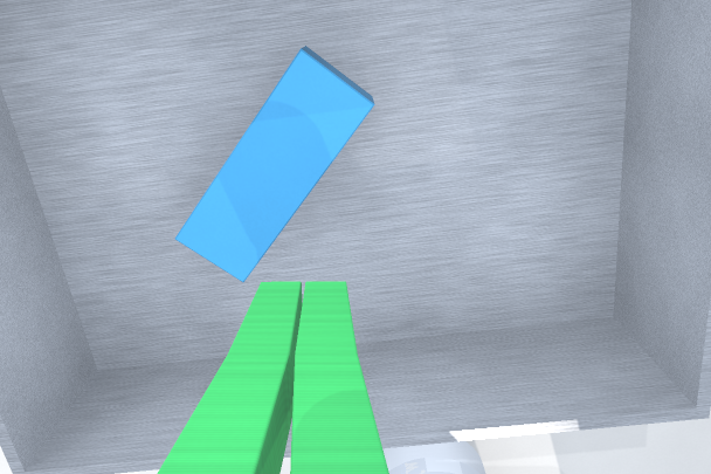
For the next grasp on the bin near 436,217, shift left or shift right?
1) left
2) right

2

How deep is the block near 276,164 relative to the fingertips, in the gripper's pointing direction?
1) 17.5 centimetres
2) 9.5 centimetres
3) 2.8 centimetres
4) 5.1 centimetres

4

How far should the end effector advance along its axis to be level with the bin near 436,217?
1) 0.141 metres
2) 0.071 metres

2

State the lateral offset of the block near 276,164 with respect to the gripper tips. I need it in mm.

Left by 11 millimetres.

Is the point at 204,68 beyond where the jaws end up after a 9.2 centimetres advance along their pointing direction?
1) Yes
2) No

2

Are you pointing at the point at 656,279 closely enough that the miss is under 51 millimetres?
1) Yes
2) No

2

